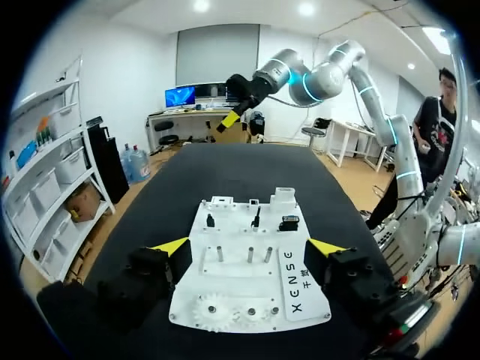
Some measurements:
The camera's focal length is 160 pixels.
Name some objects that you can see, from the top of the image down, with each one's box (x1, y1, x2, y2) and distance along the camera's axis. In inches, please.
- computer monitor: [165, 86, 195, 108]; 99.9 in
- white desk: [148, 108, 231, 152]; 87.4 in
- white desk: [326, 120, 387, 172]; 72.0 in
- black stool: [154, 121, 179, 158]; 78.2 in
- white assembly board: [170, 188, 331, 333]; 9.2 in
- black connector: [206, 214, 214, 227]; 11.9 in

